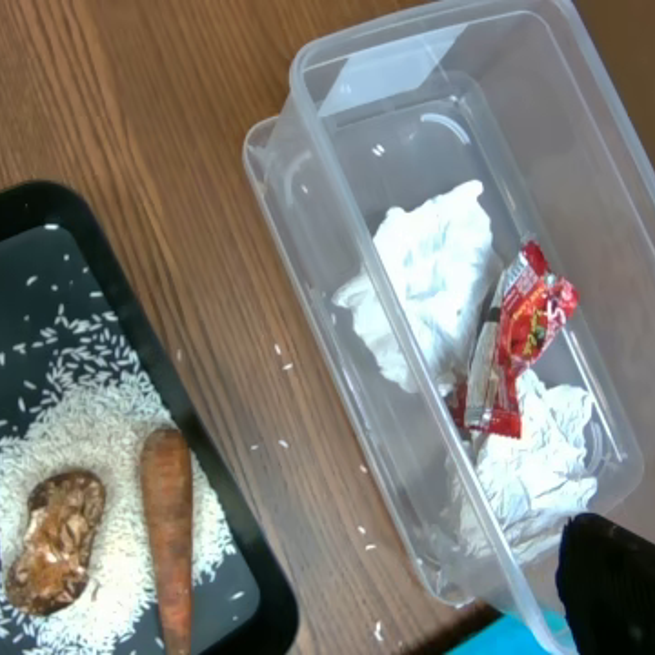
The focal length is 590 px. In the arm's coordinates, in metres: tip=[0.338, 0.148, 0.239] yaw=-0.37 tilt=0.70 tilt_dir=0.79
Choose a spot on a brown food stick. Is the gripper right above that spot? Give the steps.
Brown food stick: pixel (166, 475)
Going straight down, the gripper lands at: (140, 465)
Error right in the image ≈ 0.013 m
Error up in the image ≈ -0.005 m
Image right, in the arm's axes = (cos(yaw), sin(yaw)) = (cos(-0.37), sin(-0.37)) = (0.932, -0.362)
Image up, in the arm's axes = (-sin(yaw), cos(yaw)) = (0.362, 0.932)
Move = error right · image right + error up · image up = 0.013 · (0.932, -0.362) + (-0.005) · (0.362, 0.932) = (0.010, -0.009) m
Target = tip + move = (0.338, 0.148) + (0.010, -0.009) = (0.348, 0.139) m
Distance to move = √(0.010² + (-0.009)²) = 0.013 m
Lined up (within 0.02 m)? 0.013 < 0.02, so yes
